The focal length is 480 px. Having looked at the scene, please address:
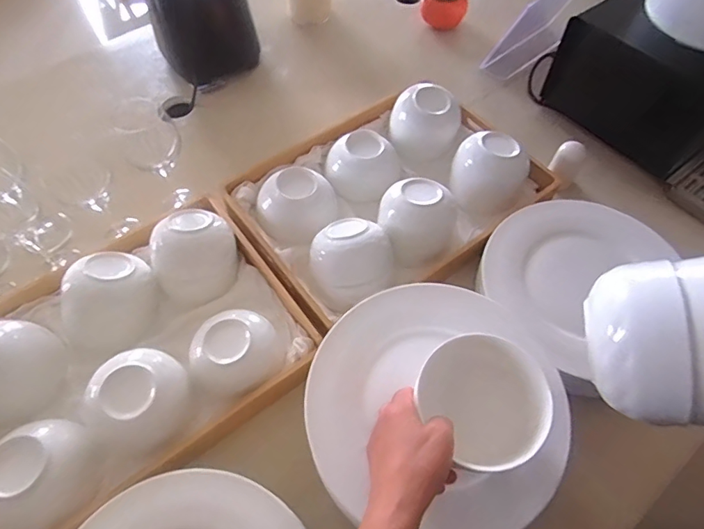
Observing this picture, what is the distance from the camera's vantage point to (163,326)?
60.8cm

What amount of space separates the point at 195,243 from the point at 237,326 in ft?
0.406

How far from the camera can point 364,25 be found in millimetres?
961

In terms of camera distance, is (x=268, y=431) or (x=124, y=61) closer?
(x=268, y=431)

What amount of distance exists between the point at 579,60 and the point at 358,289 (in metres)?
0.520

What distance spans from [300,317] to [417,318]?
0.153m

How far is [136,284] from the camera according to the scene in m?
0.587

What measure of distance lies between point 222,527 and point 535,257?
46.7cm

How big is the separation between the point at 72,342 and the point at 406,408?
0.447m

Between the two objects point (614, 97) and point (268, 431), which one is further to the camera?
point (614, 97)

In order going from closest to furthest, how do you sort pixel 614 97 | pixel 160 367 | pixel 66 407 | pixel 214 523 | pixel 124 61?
pixel 214 523 < pixel 160 367 < pixel 66 407 < pixel 614 97 < pixel 124 61

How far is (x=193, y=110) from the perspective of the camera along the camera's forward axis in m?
0.839

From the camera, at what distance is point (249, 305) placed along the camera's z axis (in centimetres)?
63.6

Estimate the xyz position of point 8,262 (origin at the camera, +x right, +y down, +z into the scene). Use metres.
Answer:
(-0.492, -0.003, 0.689)

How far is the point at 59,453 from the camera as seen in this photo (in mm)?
492

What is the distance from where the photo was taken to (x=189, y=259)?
604 mm

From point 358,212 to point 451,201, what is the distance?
0.139 meters

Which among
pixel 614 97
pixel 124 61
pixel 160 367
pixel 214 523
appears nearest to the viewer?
pixel 214 523

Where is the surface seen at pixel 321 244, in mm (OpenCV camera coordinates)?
(-39, -25, 603)

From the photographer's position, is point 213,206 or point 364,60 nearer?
point 213,206

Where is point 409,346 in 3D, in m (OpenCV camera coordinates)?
(0.061, 0.087, 0.508)

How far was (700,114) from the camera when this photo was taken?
0.784 metres

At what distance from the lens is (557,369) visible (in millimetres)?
525
